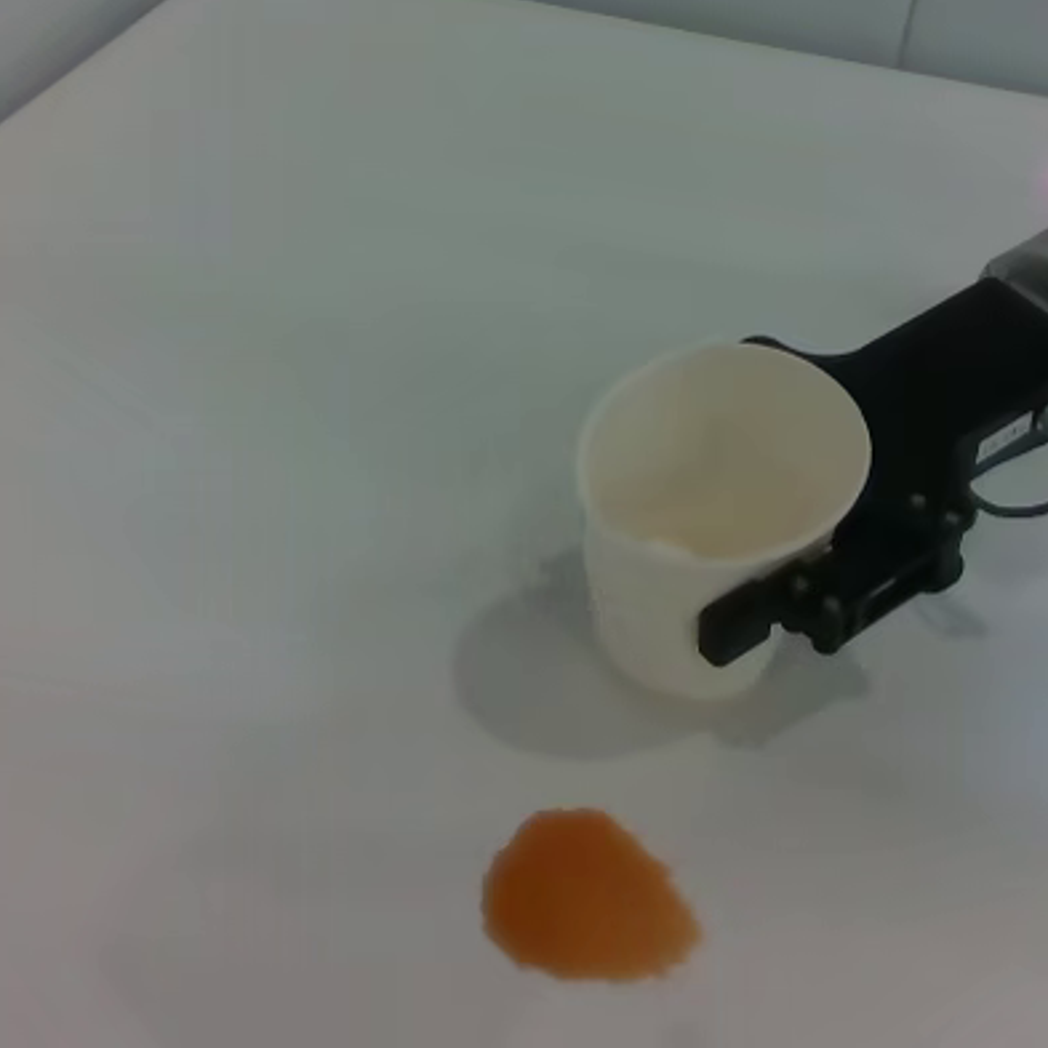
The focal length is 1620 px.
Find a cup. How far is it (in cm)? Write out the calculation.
Position in the image: (721, 518)
Opposite edges: (615, 662), (778, 350)
Size in pixels = sqrt((778 - 615)**2 + (662 - 350)**2) = 352 px
Actual size ~ 9.9 cm
Distance from the camera = focal length * actual size / size in pixels = 1620 * 9.9 / 352 = 45.6 cm
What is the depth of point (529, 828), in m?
0.411
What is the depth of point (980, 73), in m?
0.864
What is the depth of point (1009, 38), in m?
0.845
